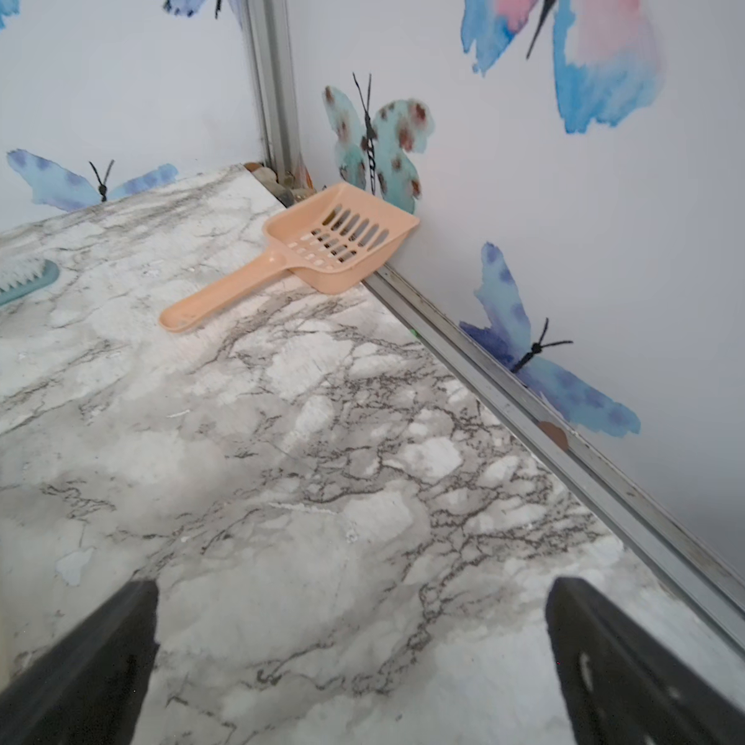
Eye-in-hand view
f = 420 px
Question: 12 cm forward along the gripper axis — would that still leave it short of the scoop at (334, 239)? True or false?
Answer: True

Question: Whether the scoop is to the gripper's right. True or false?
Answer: False

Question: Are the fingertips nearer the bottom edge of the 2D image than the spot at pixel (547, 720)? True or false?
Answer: False

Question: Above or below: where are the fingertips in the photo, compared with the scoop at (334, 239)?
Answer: Below

